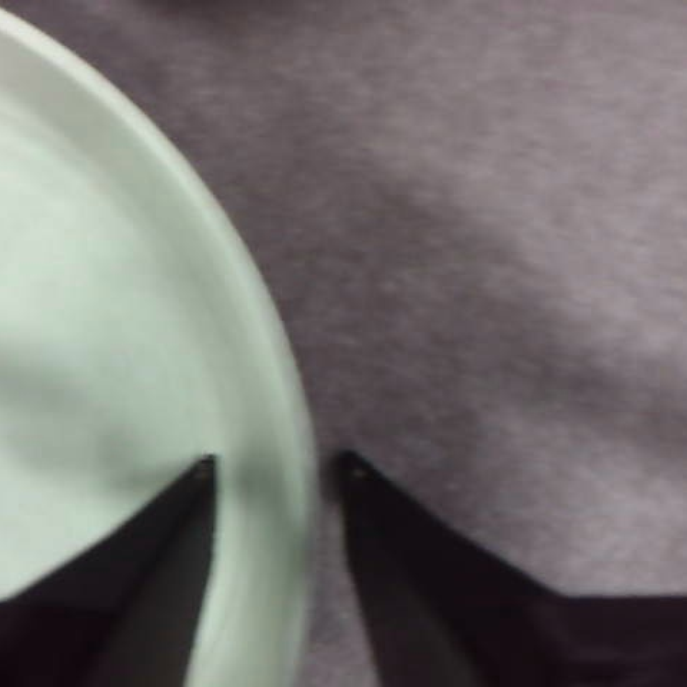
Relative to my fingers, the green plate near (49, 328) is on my left.
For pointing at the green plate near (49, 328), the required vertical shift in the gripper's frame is up.
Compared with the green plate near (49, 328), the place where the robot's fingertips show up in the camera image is lower.
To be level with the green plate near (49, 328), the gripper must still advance 1.3 cm.
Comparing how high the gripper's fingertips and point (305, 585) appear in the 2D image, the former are higher.
